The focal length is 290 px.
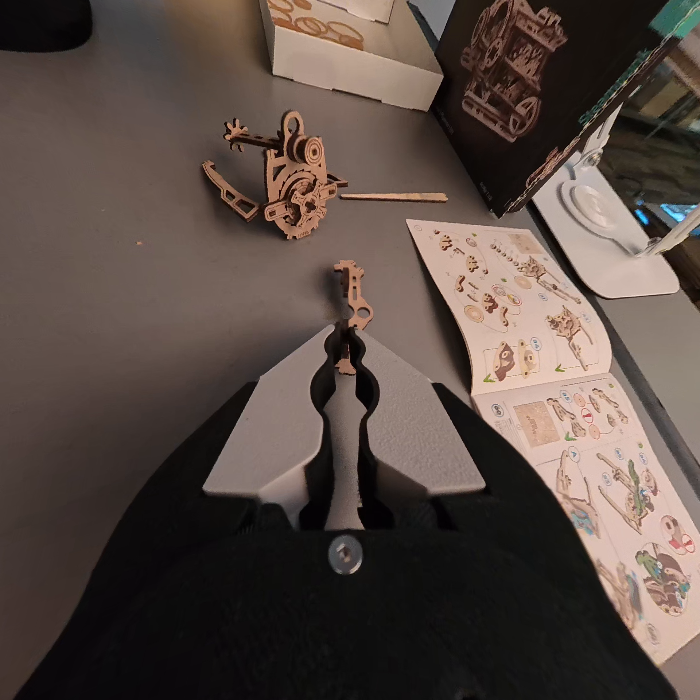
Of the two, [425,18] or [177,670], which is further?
[425,18]

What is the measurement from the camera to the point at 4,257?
0.465 ft

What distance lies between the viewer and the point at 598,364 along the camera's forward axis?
0.231m

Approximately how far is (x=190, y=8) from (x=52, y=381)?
1.189ft

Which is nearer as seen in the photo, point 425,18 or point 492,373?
point 492,373

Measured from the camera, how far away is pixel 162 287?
159mm

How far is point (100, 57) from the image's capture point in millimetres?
214

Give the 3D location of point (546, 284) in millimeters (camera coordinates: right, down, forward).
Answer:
(165, -55, 246)

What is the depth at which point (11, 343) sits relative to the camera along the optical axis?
129mm

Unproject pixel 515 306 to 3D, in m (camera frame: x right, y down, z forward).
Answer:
(0.124, -0.032, 0.220)

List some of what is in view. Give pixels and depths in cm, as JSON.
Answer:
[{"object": "grey table", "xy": [113, 303], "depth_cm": 14.8}, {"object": "black kit box", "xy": [530, 94], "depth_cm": 23.0}, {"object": "thin notched wooden strip", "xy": [356, 299], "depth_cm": 17.4}, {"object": "flat wooden stick", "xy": [394, 197], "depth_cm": 24.4}, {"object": "partly built wooden model", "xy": [295, 189], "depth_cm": 17.1}, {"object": "open instruction booklet", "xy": [530, 378], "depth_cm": 20.6}]

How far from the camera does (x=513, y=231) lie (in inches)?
10.99

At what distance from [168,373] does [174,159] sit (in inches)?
5.96

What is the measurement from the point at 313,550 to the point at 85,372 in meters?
0.142

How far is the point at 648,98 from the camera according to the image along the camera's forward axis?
2.963m

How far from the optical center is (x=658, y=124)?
304.5 cm

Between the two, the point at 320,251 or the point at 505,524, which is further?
the point at 320,251

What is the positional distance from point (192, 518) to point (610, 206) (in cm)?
48.2
